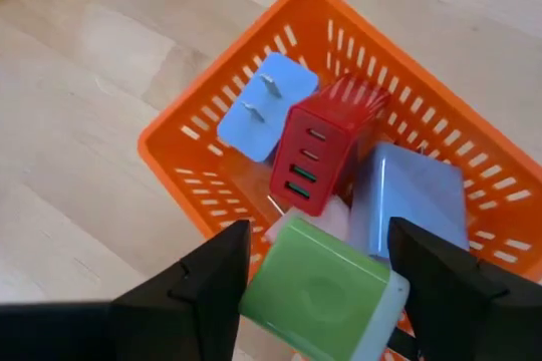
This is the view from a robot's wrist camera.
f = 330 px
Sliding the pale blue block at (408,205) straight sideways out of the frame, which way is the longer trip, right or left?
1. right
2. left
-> 2
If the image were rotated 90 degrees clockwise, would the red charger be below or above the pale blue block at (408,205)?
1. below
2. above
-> 2
